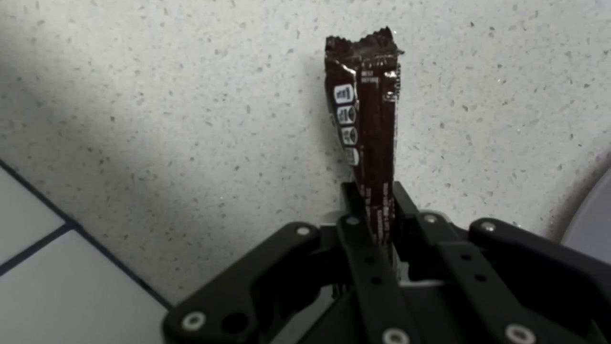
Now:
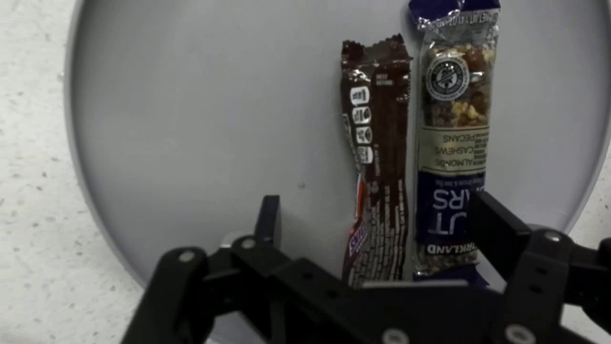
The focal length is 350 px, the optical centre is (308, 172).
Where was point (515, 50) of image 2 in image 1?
out of view
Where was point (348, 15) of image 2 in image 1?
out of view
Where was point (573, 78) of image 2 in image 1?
out of view
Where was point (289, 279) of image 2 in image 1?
on the gripper
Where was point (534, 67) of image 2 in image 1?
out of view
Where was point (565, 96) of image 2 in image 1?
out of view
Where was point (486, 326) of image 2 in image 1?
on the gripper
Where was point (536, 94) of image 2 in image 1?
out of view
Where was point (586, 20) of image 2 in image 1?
out of view
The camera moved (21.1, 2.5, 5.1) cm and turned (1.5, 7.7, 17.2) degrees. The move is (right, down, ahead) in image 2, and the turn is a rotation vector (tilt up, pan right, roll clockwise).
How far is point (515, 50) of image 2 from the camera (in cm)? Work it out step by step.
Same point in image 1: out of view, so can't triangulate
Estimated depth ≈ 18.3 cm
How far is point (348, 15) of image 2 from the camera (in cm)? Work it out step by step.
Same point in image 1: out of view, so can't triangulate
Estimated depth ≈ 16.6 cm
